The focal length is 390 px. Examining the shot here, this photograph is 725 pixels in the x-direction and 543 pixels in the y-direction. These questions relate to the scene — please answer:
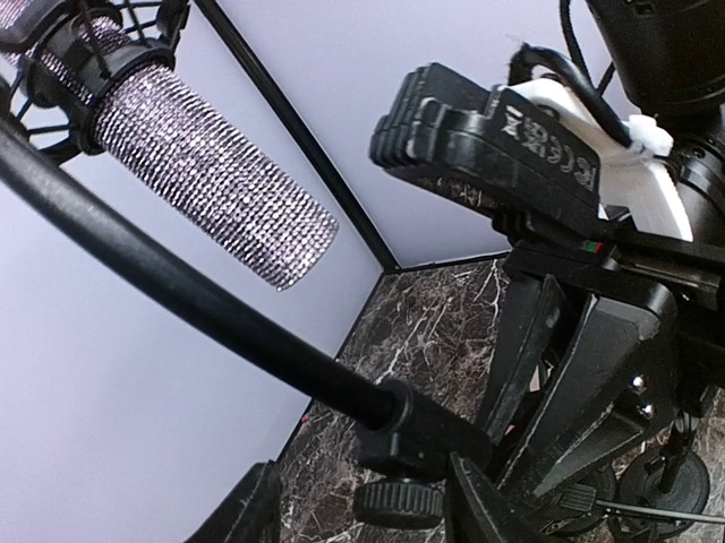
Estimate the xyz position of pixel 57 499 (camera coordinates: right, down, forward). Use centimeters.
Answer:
(-44.0, 33.6, 39.0)

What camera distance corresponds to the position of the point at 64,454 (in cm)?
41.9

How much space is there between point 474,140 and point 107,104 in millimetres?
109

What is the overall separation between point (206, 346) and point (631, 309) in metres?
0.651

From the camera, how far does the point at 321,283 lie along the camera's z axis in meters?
0.853

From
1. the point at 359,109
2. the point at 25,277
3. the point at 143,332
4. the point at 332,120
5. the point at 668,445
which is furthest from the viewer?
the point at 332,120

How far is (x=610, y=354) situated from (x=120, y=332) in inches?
24.33

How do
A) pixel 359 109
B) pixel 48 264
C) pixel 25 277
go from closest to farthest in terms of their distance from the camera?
1. pixel 25 277
2. pixel 48 264
3. pixel 359 109

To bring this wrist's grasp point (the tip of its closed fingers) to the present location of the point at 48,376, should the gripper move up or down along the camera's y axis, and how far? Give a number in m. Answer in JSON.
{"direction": "down", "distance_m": 0.095}

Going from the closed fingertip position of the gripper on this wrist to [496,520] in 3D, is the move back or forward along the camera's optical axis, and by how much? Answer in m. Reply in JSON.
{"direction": "back", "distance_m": 0.033}

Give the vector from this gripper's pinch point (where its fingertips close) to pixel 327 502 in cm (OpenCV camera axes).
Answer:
(-4.2, 31.1, 45.1)

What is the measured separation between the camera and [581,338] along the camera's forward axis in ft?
0.320

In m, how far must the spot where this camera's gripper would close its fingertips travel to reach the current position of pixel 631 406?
0.092

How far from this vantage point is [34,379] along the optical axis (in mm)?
411

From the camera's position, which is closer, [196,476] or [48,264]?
[48,264]

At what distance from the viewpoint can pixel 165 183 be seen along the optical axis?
0.114 m

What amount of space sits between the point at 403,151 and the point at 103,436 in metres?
0.620

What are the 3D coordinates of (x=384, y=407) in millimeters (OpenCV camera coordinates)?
(7, 31, 87)

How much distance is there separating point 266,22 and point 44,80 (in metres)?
0.757

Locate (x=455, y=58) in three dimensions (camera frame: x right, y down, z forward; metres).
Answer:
(0.178, -0.373, 0.588)

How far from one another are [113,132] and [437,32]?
2.077 feet

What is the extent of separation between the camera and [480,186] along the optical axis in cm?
7.2

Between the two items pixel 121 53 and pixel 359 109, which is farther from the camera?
pixel 359 109

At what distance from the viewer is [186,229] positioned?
0.636 m

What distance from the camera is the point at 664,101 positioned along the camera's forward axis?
0.331 ft

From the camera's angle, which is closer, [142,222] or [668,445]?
[668,445]

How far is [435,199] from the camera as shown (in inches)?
32.89
